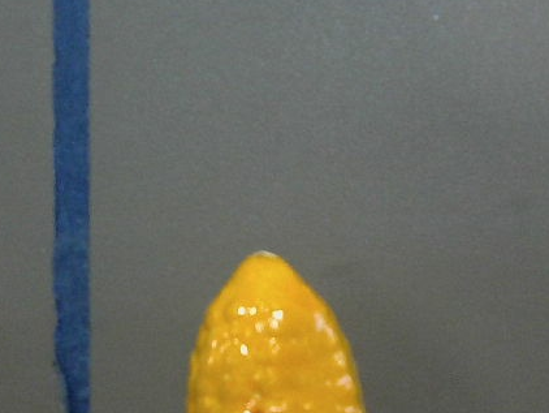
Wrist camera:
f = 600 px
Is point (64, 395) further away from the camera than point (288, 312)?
yes
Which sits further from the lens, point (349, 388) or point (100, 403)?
The farther one is point (100, 403).
